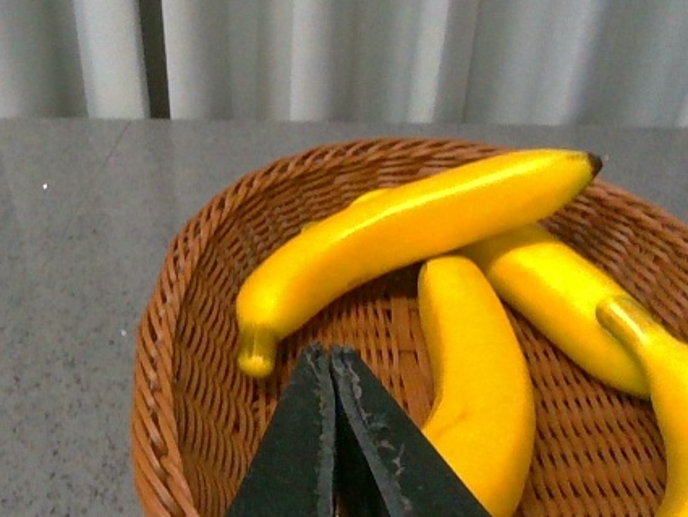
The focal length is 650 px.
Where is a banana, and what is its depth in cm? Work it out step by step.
Location: (429, 216)
Endpoints: (240, 328), (553, 149)
Size in the image = √((553 - 240)² + (328 - 149)²) = 361 px
Actual size ≈ 17.9 cm
Distance from the camera = focal length · actual size / size in the image = 650 · 17.9 / 361 = 32.2 cm
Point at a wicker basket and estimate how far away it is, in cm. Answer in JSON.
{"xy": [594, 490], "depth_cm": 25.3}
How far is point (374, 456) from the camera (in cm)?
7.4
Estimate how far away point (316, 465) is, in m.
0.070
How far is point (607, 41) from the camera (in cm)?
57.8
